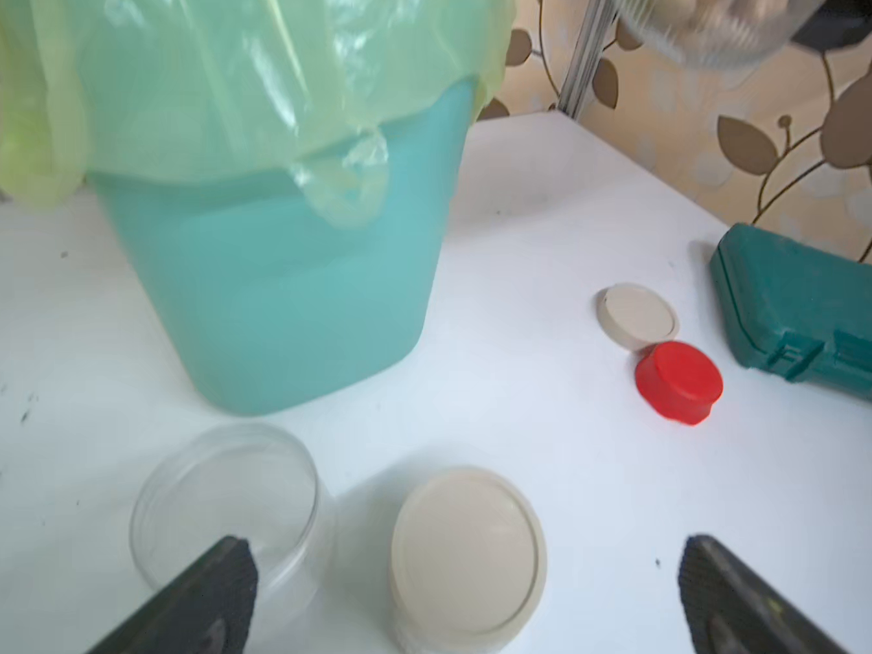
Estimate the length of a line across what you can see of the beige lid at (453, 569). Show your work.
True size ≈ 7.7 cm
Edge pixels: (389, 569), (546, 569)
Size in pixels = 546 - 389 = 157 px
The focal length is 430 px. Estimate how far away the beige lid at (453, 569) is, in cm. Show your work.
Distance from the camera = focal length * true size / size in pixels = 430 * 7.7 / 157 = 21.1 cm
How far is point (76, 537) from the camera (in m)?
0.25
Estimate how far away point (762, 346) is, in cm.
41.9
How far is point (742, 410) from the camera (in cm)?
40.6
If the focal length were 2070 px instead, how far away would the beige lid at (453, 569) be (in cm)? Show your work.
Distance from the camera = focal length * true size / size in pixels = 2070 * 7.7 / 157 = 101.5 cm
